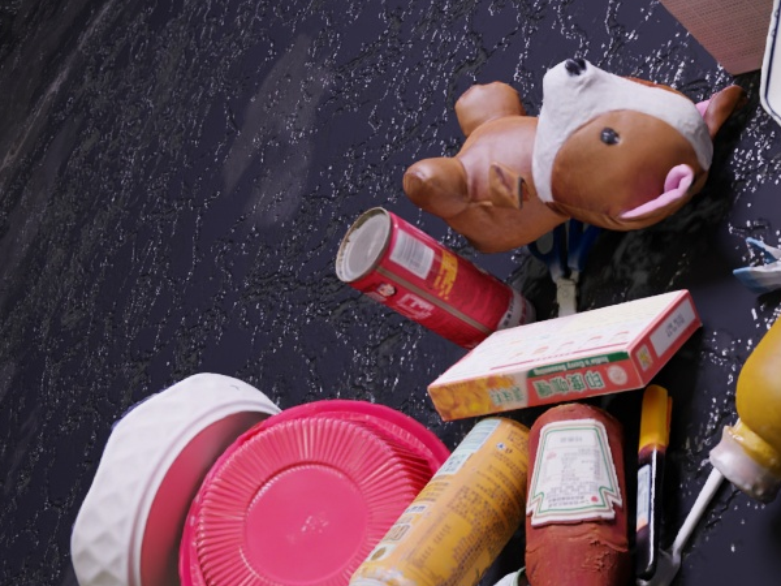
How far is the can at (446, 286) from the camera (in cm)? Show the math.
Opposite edges: (355, 219), (528, 323)
Actual span ≈ 13.3 cm
Span in pixels = √((528 − 355)² + (323 − 219)²) = 202 px
Focal length ≈ 1190 px
Depth = focal length × actual span / span in pixels = 1190 × 13.3 / 202 = 78.4 cm
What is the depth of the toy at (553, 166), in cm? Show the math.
Opposite edges: (406, 171), (729, 116)
Actual span ≈ 20.6 cm
Span in pixels = √((729 − 406)² + (171 − 116)²) = 328 px
Depth = focal length × actual span / span in pixels = 1190 × 20.6 / 328 = 74.7 cm
